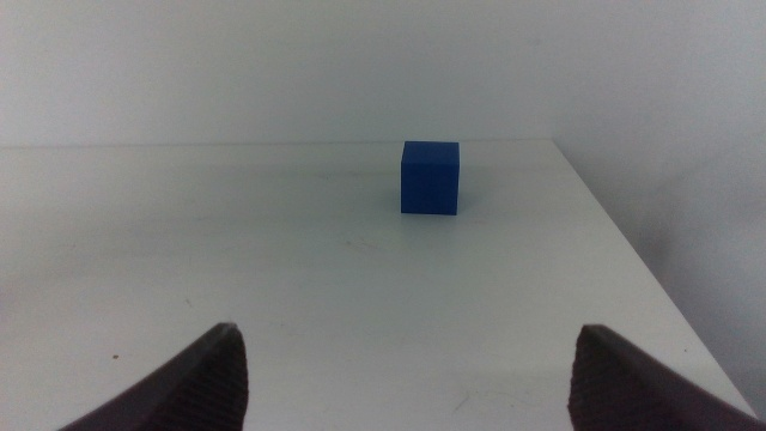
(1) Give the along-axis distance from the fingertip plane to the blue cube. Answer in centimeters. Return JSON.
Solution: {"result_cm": 35.2}
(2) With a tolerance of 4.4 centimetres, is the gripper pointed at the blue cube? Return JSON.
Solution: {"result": false}
